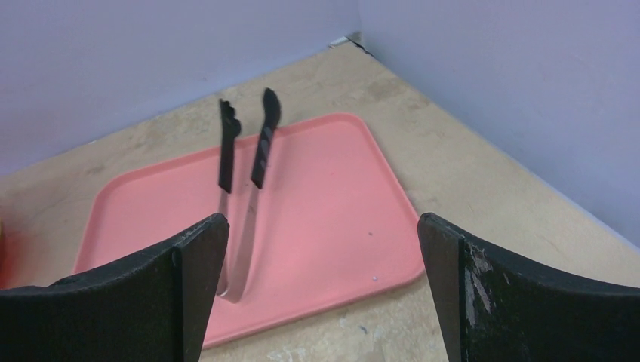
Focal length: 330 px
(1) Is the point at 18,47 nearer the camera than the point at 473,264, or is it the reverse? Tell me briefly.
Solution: The point at 473,264 is in front.
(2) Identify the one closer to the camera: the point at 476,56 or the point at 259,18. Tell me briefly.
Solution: It looks like the point at 476,56 is nearer.
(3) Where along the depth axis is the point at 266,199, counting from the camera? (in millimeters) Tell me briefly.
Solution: Roughly 328 mm from the viewpoint.
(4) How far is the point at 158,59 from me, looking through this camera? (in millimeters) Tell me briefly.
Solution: The camera is 459 mm from the point at 158,59.
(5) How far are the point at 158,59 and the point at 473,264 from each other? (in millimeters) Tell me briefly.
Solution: That's roughly 501 mm.
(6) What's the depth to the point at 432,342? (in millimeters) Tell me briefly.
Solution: Somewhere near 222 mm.
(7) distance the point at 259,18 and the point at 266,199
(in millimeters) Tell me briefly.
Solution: I get 309 mm.
